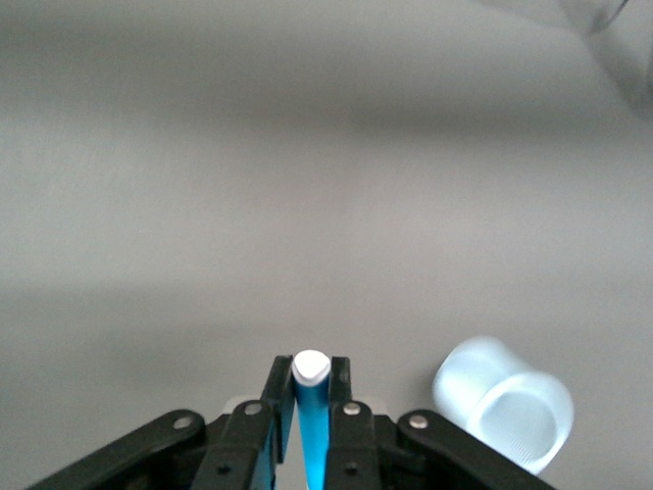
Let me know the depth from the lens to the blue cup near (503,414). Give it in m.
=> 0.397 m.
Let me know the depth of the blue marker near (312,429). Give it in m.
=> 0.151 m.
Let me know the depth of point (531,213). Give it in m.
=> 0.427 m.
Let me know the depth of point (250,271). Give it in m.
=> 0.402 m.
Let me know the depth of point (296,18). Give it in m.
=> 0.382 m.
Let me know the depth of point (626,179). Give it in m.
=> 0.433 m.
